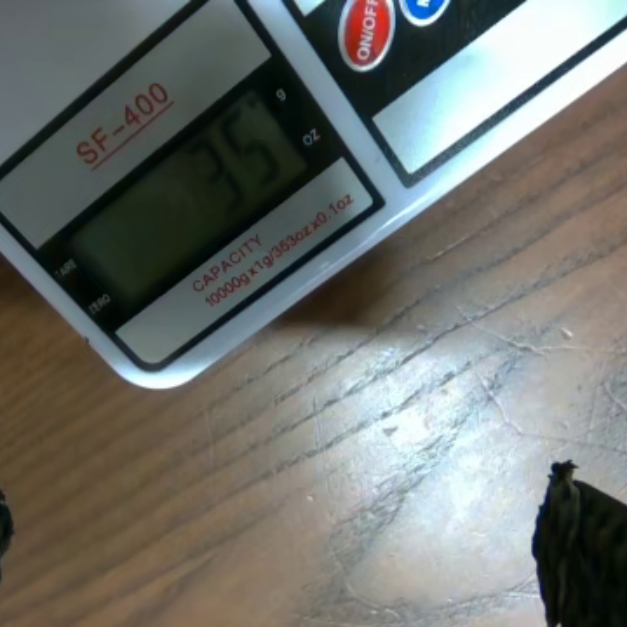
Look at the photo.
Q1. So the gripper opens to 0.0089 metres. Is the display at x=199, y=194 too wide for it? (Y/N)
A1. Y

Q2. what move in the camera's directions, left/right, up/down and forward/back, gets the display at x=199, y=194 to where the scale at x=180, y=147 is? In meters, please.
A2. 0.003 metres left / 0.009 metres up / 0.004 metres back

